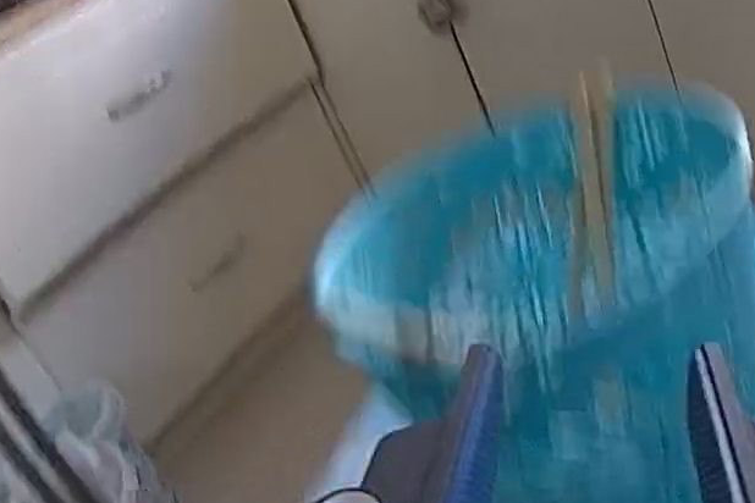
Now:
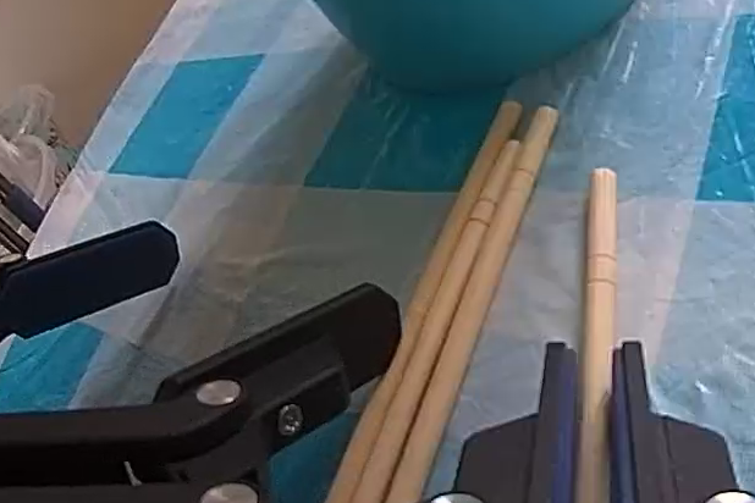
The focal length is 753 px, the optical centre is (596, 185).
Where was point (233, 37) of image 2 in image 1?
out of view
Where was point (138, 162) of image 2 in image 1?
out of view
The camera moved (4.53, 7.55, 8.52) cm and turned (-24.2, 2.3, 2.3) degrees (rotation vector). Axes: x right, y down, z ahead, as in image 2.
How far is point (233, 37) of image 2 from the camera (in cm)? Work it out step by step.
Match in image 1: out of view, so can't triangulate
Depth by eye ≈ 26.3 cm
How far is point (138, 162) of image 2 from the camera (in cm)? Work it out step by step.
Match in image 1: out of view, so can't triangulate
Depth by eye ≈ 23.5 cm
